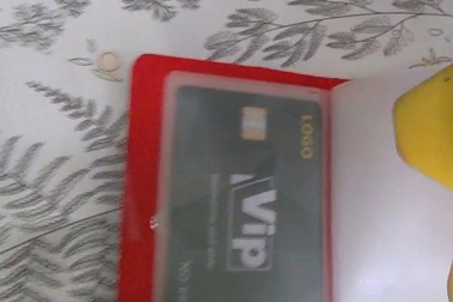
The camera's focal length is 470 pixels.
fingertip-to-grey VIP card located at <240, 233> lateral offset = 0.007 m to the right
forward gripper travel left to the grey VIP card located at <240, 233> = 0.047 m
